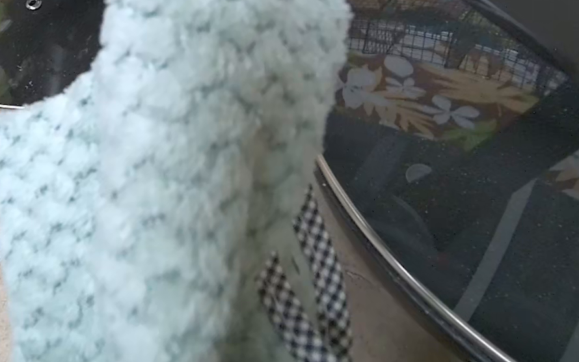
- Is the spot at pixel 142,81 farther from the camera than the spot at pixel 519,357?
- no
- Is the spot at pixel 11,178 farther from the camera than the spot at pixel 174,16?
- yes
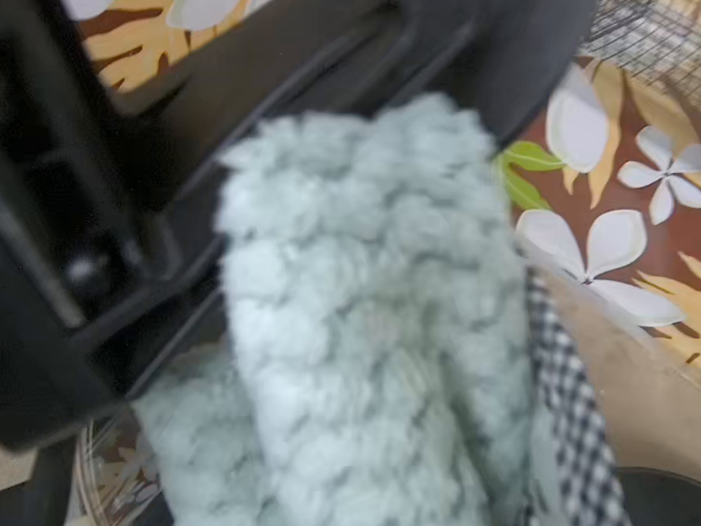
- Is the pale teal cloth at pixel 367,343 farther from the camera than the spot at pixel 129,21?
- no
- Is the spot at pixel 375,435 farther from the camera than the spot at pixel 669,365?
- no
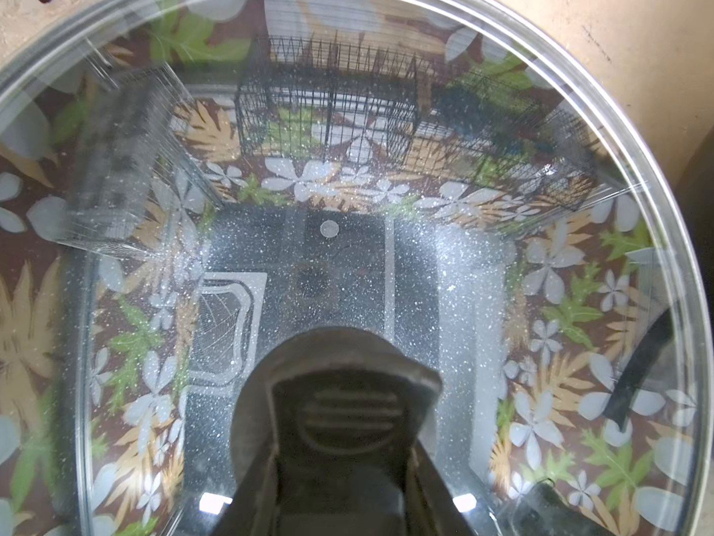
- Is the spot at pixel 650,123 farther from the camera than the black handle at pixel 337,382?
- yes
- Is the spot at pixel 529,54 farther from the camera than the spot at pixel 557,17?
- no
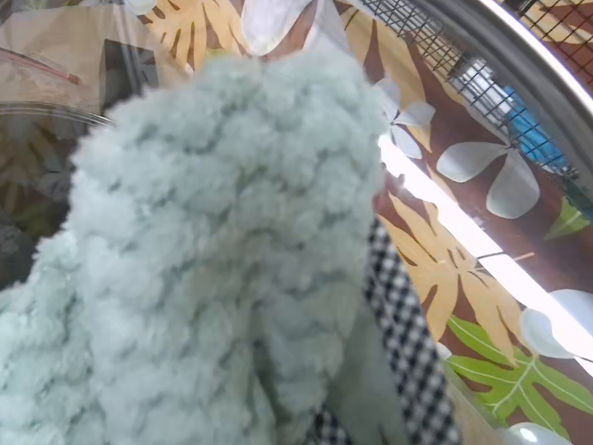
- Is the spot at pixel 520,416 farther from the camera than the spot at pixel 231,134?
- yes
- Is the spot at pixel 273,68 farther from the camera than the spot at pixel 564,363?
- no
